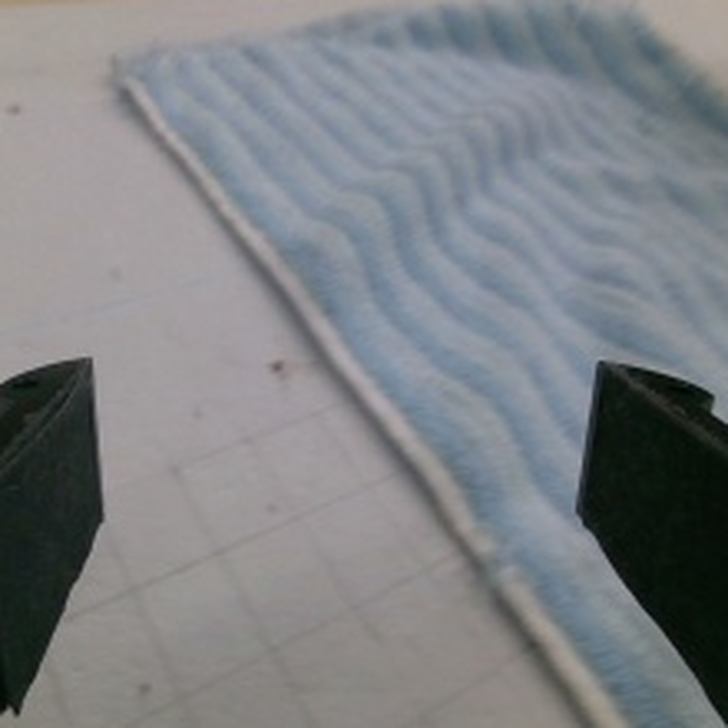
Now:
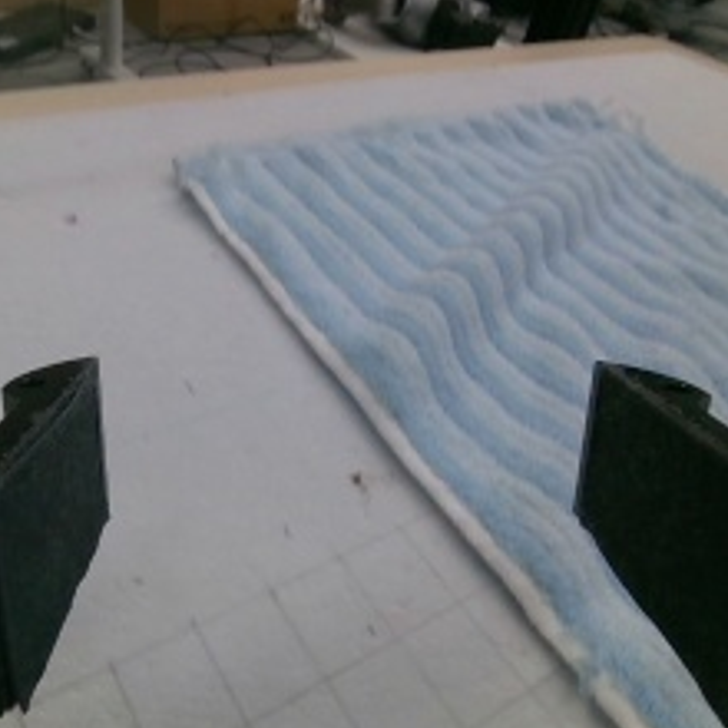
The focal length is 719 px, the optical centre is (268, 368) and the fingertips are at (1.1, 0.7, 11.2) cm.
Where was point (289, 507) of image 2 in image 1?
[204, 391]
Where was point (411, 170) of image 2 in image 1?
[366, 72]
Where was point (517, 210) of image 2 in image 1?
[477, 115]
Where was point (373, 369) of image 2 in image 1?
[308, 265]
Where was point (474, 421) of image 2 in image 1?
[410, 321]
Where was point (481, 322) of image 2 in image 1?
[427, 224]
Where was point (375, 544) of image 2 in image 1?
[288, 428]
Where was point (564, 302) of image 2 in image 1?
[518, 208]
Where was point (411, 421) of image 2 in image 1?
[343, 318]
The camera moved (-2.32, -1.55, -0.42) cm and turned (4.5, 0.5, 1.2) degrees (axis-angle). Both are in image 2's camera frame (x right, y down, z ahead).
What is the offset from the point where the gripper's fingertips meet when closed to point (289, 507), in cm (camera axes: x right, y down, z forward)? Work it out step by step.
Match in image 1: (204, 391)
Lens distortion: small
Without the rotation = (204, 391) rotated by (-4.5, -0.5, -1.2) degrees = (198, 449)
Disparity in x = 198 - 289 = -91 px
Pixels from centre = 198 - 268 = -70 px
Depth = (focal length × move right - pixels from centre × move ahead) / disparity = (719 × (-2.32) - (-70) × (-0.42)) / (-91) = (-1668.08 - 29.4) / (-91) = -1697.48 / (-91) = 18.7 cm
Right of the camera = (x - centre x) × depth / focal length = (289 - 268) × 18.7 / 719 = 0.5 cm
Down from the camera = (y - centre y) × depth / focal length = (507 - 368) × 18.7 / 719 = 3.6 cm
Offset = (right, down, depth) - fingertips = (0.5, 3.6, 18.7) - (1.1, 0.7, 11.2) = (-0.6, 2.9, 7.5) cm
If I closed now, would that point be between the fingertips? no
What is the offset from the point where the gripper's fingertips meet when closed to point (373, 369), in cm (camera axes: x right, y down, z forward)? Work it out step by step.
Match in image 1: (308, 265)
Lens distortion: small
Without the rotation = (308, 265) rotated by (-4.5, -0.5, -1.2) degrees = (300, 321)
Disparity in x = 300 - 373 = -73 px
Pixels from centre = 300 - 268 = 32 px
Depth = (focal length × move right - pixels from centre × move ahead) / disparity = (719 × (-2.32) - 32 × (-0.42)) / (-73) = (-1668.08 - (-13.44)) / (-73) = -1654.64 / (-73) = 22.7 cm
Right of the camera = (x - centre x) × depth / focal length = (373 - 268) × 22.7 / 719 = 3.3 cm
Down from the camera = (y - centre y) × depth / focal length = (369 - 368) × 22.7 / 719 = 0.0 cm
Offset = (right, down, depth) - fingertips = (3.3, 0.0, 22.7) - (1.1, 0.7, 11.2) = (2.2, -0.7, 11.5) cm
If I closed now, would that point be between the fingertips? no
